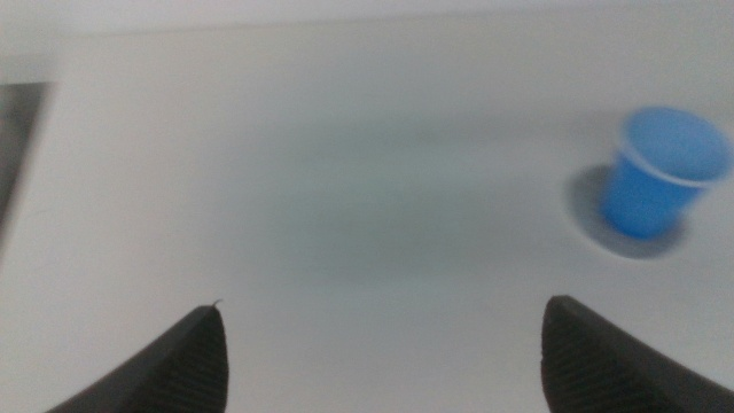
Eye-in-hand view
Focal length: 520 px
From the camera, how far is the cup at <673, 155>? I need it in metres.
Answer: about 0.362 m
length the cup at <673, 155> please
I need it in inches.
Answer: about 3.6 in
